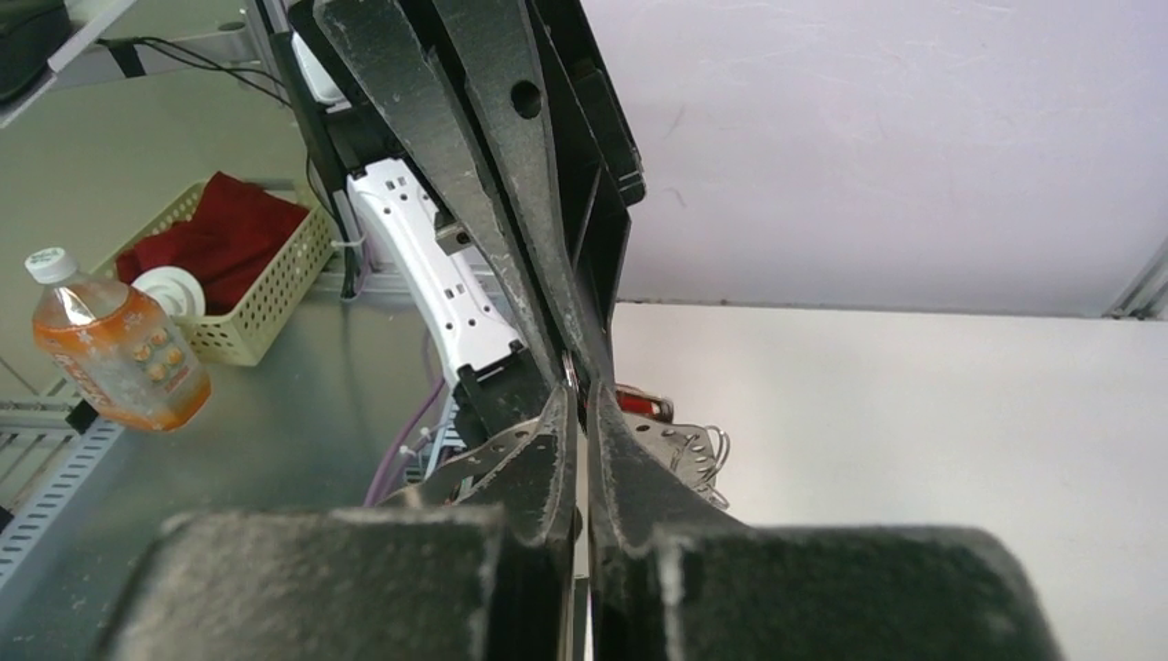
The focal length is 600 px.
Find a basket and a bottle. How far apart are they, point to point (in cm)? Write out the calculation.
Basket: at (229, 338), depth ≈ 64.0 cm
Bottle: at (108, 333), depth ≈ 52.0 cm
Difference across the image ≈ 3.6 cm
Depth difference = 64.0 - 52.0 = 12.0 cm
Distance = √(difference across the image² + depth difference²) = √(3.6² + 12.0²) = 12.5 cm
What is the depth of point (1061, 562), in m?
0.506
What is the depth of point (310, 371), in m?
0.673
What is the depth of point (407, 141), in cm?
15.5
